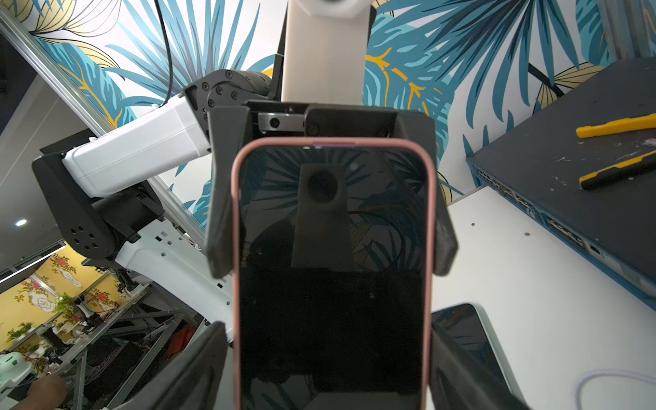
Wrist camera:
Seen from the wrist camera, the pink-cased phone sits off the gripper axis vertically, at 69 millimetres up.
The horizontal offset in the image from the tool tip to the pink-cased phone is 14 millimetres to the left.
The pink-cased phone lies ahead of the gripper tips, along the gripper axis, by 18 millimetres.
